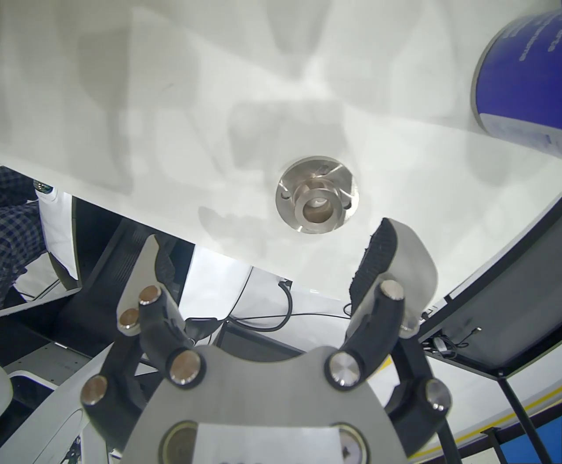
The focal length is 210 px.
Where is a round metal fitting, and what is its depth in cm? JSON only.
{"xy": [316, 193], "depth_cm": 12.8}
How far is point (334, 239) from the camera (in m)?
0.16
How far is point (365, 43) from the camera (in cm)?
10.1
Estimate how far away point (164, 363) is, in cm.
6.2
